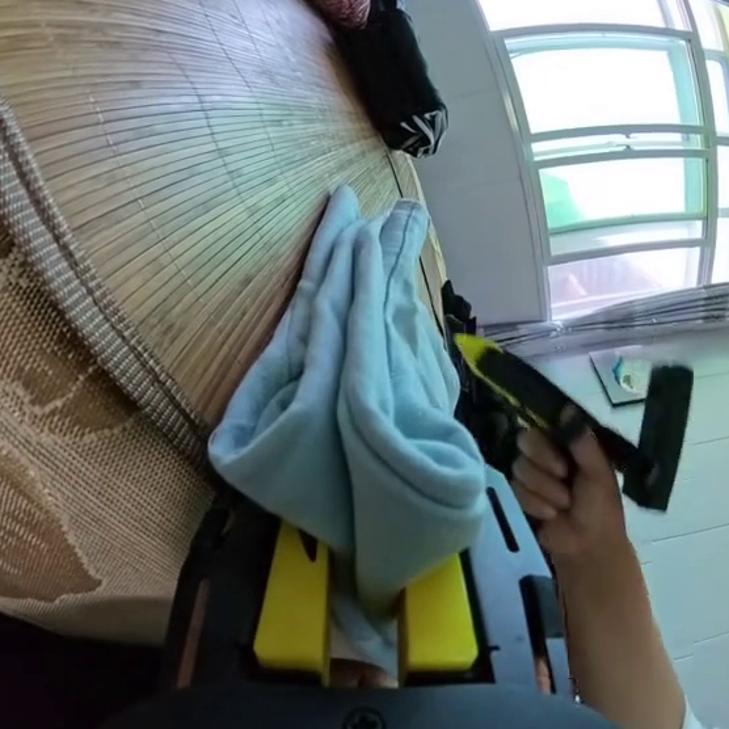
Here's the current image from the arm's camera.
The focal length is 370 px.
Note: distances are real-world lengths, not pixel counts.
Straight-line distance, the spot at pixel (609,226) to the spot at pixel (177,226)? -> about 15.5 ft
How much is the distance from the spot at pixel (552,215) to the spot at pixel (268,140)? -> about 14.0 ft
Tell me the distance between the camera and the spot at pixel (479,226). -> about 12.2 ft
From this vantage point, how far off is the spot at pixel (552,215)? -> about 12.1 ft
